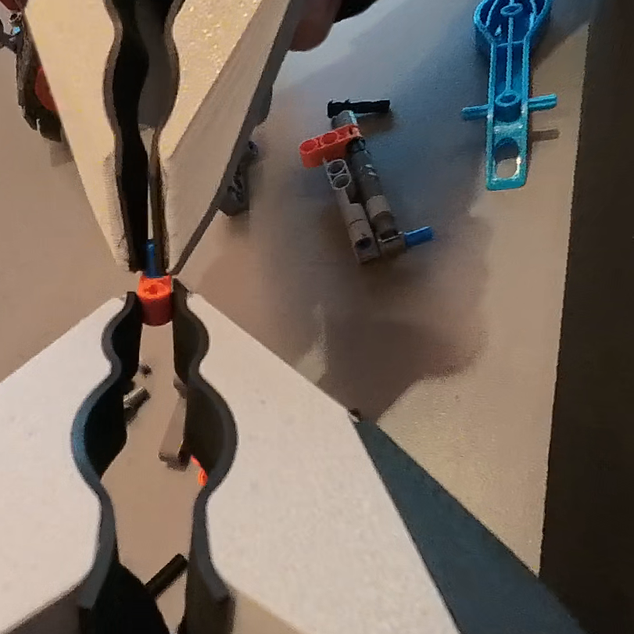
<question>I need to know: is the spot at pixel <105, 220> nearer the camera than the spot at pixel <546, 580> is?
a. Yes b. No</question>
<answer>a. Yes</answer>
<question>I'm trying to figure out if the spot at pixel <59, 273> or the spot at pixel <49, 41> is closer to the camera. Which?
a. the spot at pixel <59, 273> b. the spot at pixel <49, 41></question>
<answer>b. the spot at pixel <49, 41></answer>
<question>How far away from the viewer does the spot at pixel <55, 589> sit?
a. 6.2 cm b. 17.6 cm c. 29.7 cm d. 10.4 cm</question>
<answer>a. 6.2 cm</answer>
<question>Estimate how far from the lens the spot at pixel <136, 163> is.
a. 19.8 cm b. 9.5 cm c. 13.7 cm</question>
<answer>c. 13.7 cm</answer>
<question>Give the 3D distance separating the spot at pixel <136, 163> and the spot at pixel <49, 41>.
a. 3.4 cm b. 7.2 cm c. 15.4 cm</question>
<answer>a. 3.4 cm</answer>
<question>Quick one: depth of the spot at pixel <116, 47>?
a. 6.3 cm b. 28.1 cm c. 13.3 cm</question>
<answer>c. 13.3 cm</answer>
